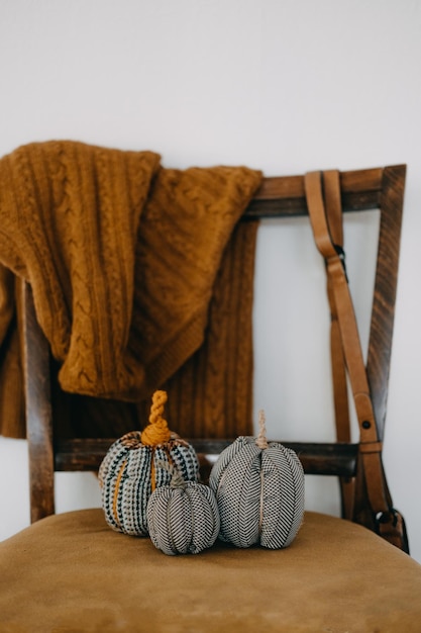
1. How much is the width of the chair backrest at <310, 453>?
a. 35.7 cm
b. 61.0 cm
a.
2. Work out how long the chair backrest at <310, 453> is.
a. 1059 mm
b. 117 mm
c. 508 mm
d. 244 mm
c.
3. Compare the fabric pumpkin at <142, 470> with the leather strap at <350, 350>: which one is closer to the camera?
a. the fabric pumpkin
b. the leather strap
a.
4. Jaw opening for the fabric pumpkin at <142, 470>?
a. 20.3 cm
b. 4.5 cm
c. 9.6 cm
c.
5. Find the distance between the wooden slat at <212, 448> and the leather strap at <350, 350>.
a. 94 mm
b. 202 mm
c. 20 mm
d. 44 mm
b.
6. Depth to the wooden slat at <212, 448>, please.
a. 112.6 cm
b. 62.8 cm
a.
